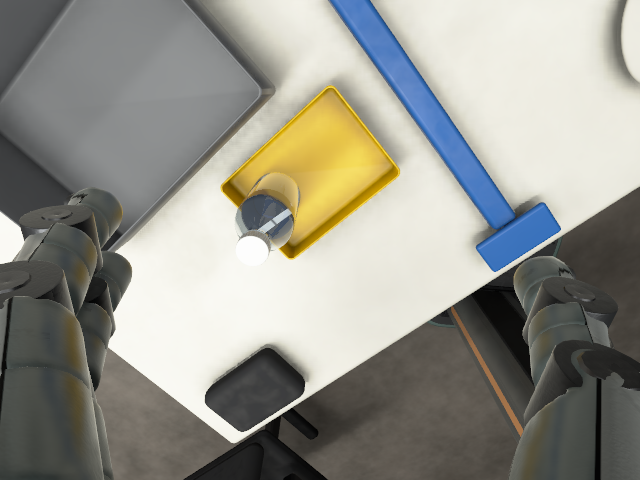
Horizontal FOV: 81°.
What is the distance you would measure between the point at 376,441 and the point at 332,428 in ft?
0.78

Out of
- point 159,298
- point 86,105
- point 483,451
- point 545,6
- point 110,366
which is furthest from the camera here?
point 483,451

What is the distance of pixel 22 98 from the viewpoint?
1.803 ft

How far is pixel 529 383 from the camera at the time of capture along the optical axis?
0.83 m

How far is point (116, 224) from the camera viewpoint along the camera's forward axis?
0.385 feet

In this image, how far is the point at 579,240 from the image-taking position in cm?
143.1

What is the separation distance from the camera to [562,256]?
1458mm

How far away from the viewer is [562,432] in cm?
6.2

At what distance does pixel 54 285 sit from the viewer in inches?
2.70

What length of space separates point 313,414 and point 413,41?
1710mm

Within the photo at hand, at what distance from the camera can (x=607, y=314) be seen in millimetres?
96

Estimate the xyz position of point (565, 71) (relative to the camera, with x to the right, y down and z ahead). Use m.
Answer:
(0.347, -0.238, 0.527)

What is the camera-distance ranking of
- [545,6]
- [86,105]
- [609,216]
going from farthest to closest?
[609,216]
[86,105]
[545,6]

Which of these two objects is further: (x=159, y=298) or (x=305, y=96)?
(x=159, y=298)

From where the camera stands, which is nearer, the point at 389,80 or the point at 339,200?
the point at 389,80

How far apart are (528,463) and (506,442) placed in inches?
87.61

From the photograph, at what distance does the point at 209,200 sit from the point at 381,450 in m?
1.78

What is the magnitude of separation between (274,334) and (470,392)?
1.39 meters

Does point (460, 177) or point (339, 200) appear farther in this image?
point (339, 200)

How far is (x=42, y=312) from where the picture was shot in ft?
0.20

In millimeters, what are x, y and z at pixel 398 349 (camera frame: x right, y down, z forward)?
(346, 482, 1643)

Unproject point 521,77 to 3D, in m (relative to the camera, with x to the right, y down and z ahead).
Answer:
(0.287, -0.231, 0.531)

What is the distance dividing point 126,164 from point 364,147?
1.222 feet
